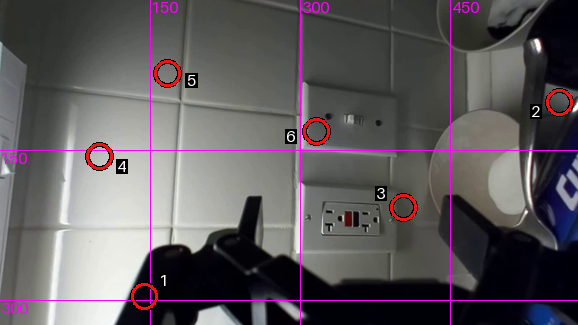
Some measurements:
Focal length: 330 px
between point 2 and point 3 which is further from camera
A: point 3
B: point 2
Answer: A
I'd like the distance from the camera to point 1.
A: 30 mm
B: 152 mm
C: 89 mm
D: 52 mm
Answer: C
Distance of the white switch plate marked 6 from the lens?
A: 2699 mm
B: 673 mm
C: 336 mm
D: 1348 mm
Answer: C
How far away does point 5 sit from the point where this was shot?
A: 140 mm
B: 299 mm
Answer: B
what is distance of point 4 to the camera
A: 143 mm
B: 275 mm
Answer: B
